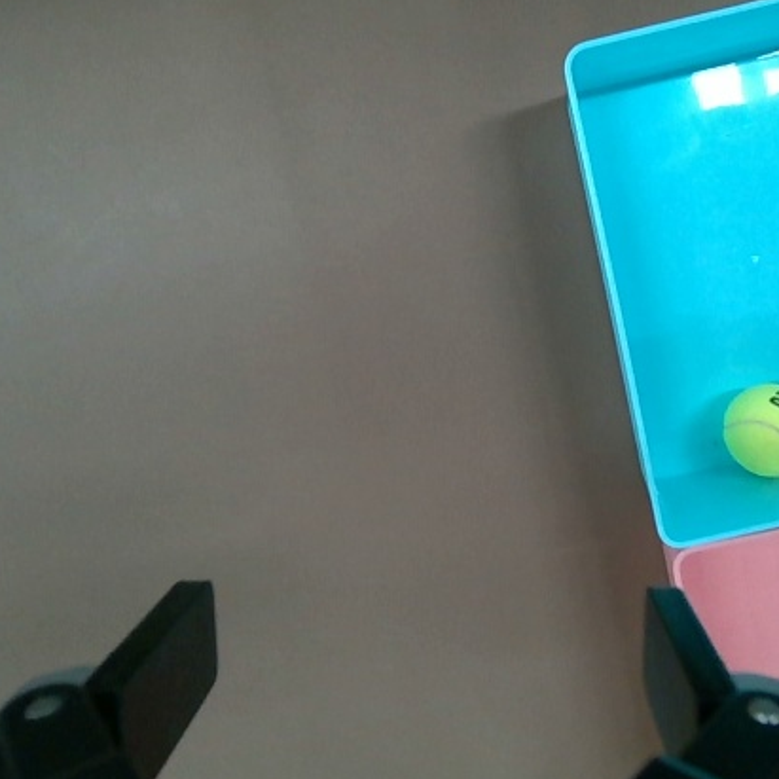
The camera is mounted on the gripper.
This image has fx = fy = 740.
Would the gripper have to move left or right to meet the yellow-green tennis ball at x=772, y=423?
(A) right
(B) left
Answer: (A) right
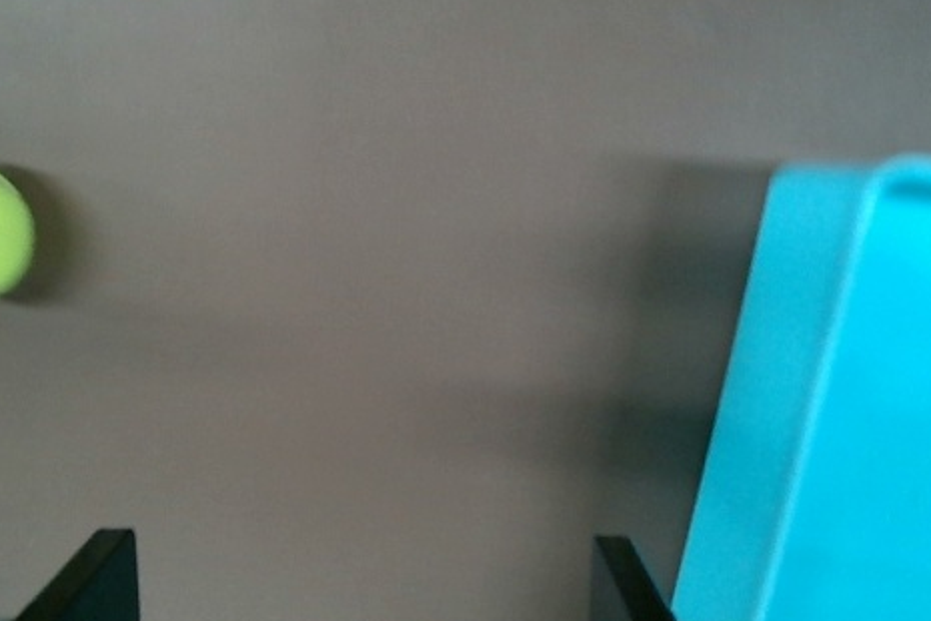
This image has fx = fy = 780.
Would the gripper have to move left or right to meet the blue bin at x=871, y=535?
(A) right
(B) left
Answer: (A) right
